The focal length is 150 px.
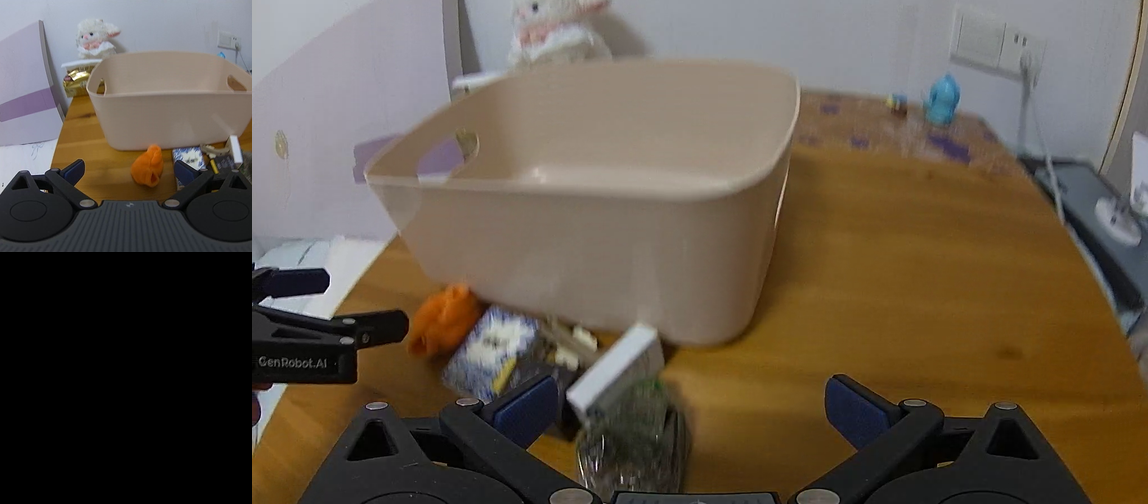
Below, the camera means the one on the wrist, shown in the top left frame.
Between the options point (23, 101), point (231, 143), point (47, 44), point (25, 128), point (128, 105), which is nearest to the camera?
point (128, 105)

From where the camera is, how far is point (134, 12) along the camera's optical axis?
17.64 inches

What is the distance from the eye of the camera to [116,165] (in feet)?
0.767

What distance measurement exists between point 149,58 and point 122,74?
77 millimetres

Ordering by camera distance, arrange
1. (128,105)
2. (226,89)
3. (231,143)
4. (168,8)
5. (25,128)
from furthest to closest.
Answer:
(25,128) > (168,8) > (226,89) > (231,143) > (128,105)

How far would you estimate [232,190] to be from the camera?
0.057 meters

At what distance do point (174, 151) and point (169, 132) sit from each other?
35 mm

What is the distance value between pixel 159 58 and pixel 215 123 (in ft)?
0.693

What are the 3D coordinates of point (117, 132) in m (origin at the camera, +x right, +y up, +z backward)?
(-0.013, -0.010, -0.211)

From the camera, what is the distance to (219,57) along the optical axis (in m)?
0.278

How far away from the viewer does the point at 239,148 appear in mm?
184

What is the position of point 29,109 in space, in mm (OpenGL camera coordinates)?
(-442, 74, -552)

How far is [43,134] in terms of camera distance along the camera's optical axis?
63.7 centimetres

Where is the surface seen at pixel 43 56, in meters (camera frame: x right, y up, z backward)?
(-0.327, 0.272, -0.451)

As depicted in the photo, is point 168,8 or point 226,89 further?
point 168,8

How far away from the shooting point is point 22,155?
23.66 inches

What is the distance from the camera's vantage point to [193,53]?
0.981 ft

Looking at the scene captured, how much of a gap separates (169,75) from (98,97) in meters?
0.243

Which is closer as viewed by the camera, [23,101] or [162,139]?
[162,139]

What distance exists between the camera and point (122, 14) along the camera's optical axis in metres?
0.451

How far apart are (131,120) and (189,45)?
1.939 feet

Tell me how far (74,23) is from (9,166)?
2.486 feet

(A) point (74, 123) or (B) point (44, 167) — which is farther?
(B) point (44, 167)
